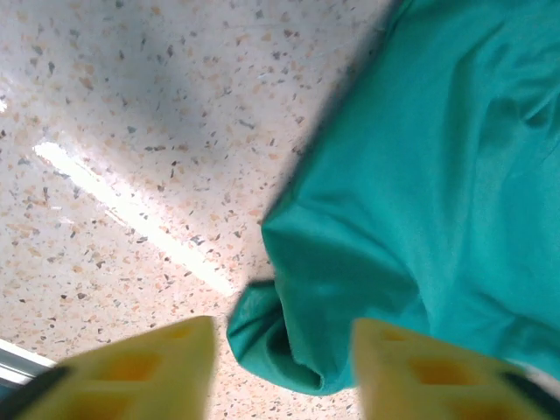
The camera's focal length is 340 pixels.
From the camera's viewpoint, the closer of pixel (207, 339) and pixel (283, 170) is pixel (207, 339).
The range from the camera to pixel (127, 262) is fourteen centimetres.
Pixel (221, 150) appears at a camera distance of thirteen centimetres.
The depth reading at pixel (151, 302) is fifteen centimetres.
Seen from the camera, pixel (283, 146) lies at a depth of fourteen centimetres.
